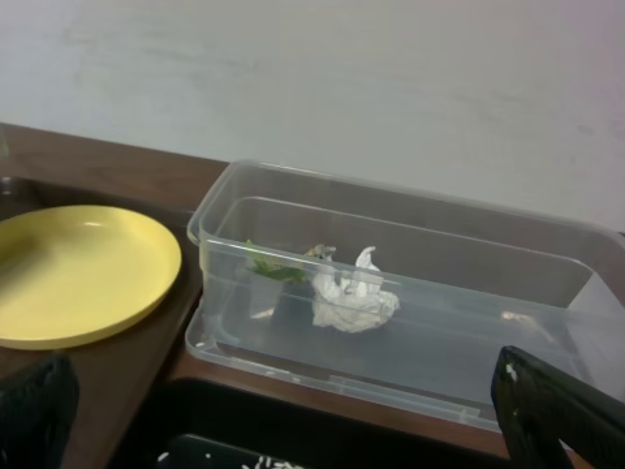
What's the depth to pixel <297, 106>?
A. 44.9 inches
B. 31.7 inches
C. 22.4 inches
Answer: C
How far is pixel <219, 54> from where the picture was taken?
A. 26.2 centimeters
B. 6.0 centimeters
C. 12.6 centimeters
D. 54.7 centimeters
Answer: D
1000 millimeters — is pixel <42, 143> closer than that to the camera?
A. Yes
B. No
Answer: A
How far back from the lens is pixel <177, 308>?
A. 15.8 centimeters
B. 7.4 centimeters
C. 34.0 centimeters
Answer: C
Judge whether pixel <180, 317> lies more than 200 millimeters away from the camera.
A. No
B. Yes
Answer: B
